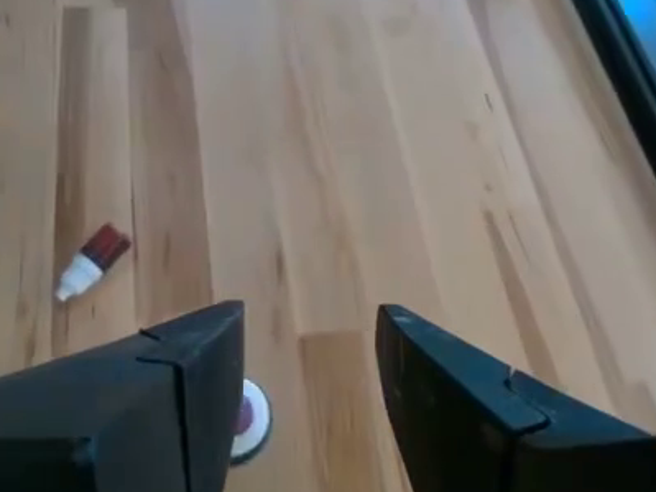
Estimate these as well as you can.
What is the depth value of the small red bottle seen at <91, 265>? Tell me briefly.
Approximately 10.6 inches.

Taking the surface at <428, 427> as the reference, how far behind it is the surface at <277, 380> in depth? Tell me briefly.
By about 7.9 inches.

Can you tell how far the surface at <454, 375> is from the camera? Answer in a sentence.
It's about 3.0 inches away.

What's the distance from my viewpoint to the surface at <553, 292>? Tell me briefly.
Maybe 13.5 inches.

Depth of the surface at <247, 255> from the viewer? Tell me briefly.
Around 12.2 inches.

What distance separates the surface at <372, 124> from the camera? Answer in a sentence.
It's about 14.4 inches away.

What is the distance between the small red bottle seen at <91, 265> and the surface at <372, 124>, measured point to point? Tell me briefly.
8.0 inches or so.

Checking: how far is the surface at <622, 239> from my camera right now? Tell me briefly.
Close to 14.6 inches.

